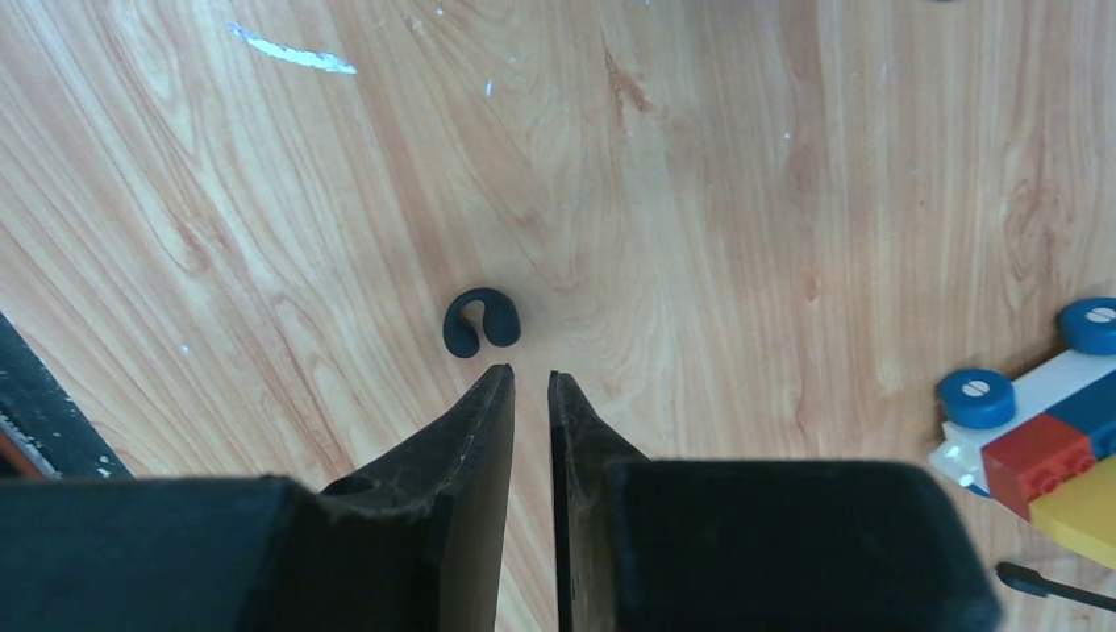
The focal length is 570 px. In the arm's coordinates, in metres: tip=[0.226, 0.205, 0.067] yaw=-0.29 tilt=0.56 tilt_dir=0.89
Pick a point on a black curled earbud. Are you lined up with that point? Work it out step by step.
Black curled earbud: pixel (502, 316)
Going straight down, the gripper lands at: (504, 318)
Gap right in the image ≈ -0.001 m
Gap up in the image ≈ 0.001 m
Image right, in the arm's axes = (cos(yaw), sin(yaw)) = (cos(-0.29), sin(-0.29)) = (0.958, -0.286)
Image up, in the arm's axes = (-sin(yaw), cos(yaw)) = (0.286, 0.958)
Move = gap right * image right + gap up * image up = -0.001 * (0.958, -0.286) + 0.001 * (0.286, 0.958) = (-0.001, 0.001) m
New position = tip + move = (0.226, 0.205) + (-0.001, 0.001) = (0.225, 0.206) m
Length of the move = sqrt((-0.001)^2 + 0.001^2) = 0.001 m
Lined up (within 0.02 m)? 0.001 < 0.02, so yes
